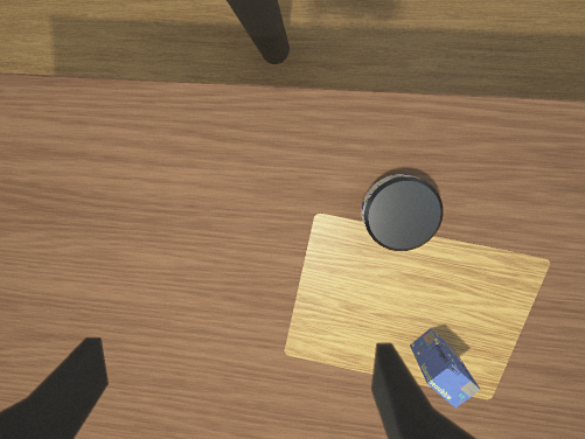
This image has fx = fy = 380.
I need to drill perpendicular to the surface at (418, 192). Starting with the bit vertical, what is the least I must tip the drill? 0 degrees
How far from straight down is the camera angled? 13 degrees
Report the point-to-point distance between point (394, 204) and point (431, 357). 0.188 m
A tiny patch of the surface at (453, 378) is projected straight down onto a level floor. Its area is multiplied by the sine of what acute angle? 90 degrees
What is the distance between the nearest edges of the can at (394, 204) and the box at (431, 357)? 0.121 m
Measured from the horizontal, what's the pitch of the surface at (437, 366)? 90 degrees
